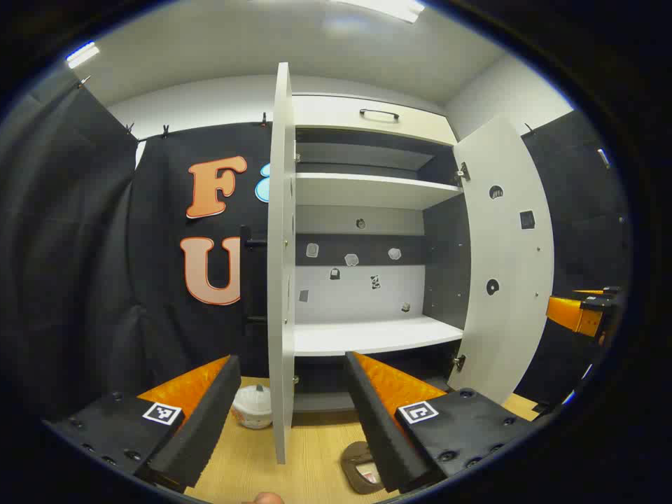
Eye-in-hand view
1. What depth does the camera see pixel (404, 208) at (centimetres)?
76.0 centimetres
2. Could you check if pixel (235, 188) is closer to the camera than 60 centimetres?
No
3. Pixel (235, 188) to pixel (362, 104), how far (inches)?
24.0 inches
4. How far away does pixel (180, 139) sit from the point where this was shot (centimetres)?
79.8 centimetres
